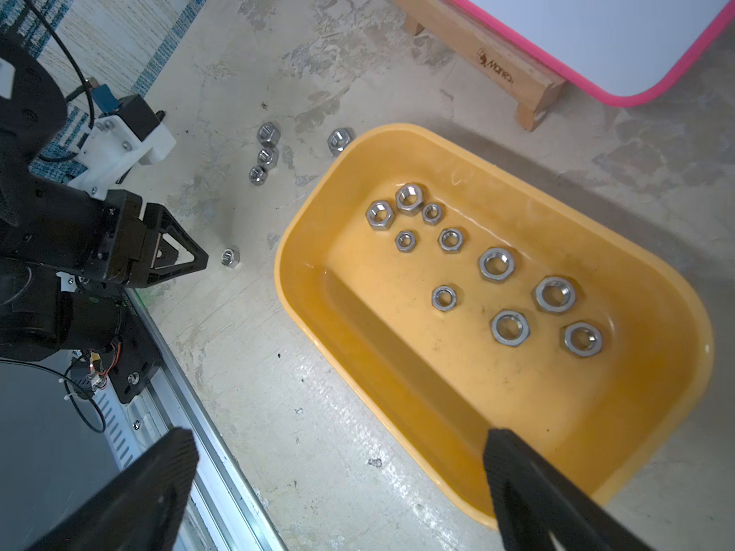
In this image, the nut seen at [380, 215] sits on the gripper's right.
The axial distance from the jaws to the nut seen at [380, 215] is 0.228 meters.
